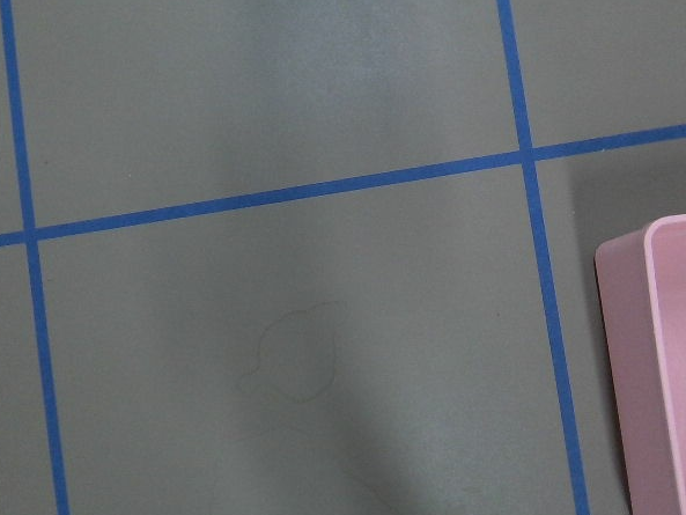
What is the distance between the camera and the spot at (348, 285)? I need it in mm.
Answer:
The depth at the spot at (348, 285) is 420 mm.
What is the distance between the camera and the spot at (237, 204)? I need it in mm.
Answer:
The depth at the spot at (237, 204) is 429 mm.
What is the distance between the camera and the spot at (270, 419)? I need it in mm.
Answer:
The depth at the spot at (270, 419) is 421 mm.
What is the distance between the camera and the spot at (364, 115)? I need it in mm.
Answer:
The depth at the spot at (364, 115) is 423 mm.
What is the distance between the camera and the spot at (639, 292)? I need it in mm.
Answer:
The depth at the spot at (639, 292) is 321 mm.
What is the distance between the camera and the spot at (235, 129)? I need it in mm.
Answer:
The depth at the spot at (235, 129) is 432 mm.
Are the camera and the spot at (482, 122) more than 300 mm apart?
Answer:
yes
